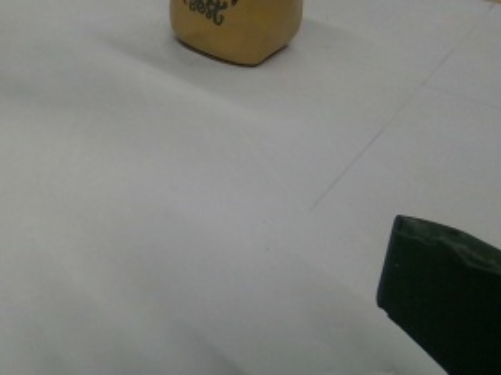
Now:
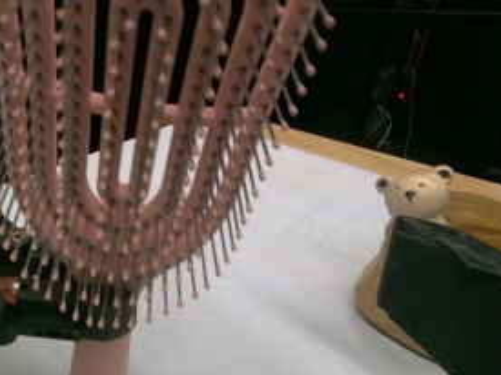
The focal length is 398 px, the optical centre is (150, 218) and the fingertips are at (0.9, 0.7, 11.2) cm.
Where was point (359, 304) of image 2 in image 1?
[177, 33]
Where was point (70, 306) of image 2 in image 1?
out of view
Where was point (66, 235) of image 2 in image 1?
out of view
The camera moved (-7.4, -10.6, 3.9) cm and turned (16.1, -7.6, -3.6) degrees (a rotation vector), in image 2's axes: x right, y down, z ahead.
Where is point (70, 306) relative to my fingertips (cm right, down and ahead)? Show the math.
Same point in image 1: out of view, so can't triangulate
Depth by eye: about 13.6 cm
Right of the camera = (x - centre x) * depth / focal length = (70 - 150) * 13.6 / 398 = -2.7 cm
Down from the camera = (y - centre y) * depth / focal length = (306 - 218) * 13.6 / 398 = 3.0 cm
Offset = (right, down, depth) - fingertips = (-2.7, 3.0, 13.6) - (0.9, 0.7, 11.2) = (-3.6, 2.3, 2.4) cm
Between the fingers? no
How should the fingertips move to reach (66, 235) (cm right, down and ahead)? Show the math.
Same point in image 1: out of view, so can't triangulate
Depth by eye: about 11.9 cm
Right of the camera = (x - centre x) * depth / focal length = (66 - 150) * 11.9 / 398 = -2.5 cm
Down from the camera = (y - centre y) * depth / focal length = (235 - 218) * 11.9 / 398 = 0.5 cm
Offset = (right, down, depth) - fingertips = (-2.5, 0.5, 11.9) - (0.9, 0.7, 11.2) = (-3.4, -0.2, 0.7) cm
Between the fingers? maybe
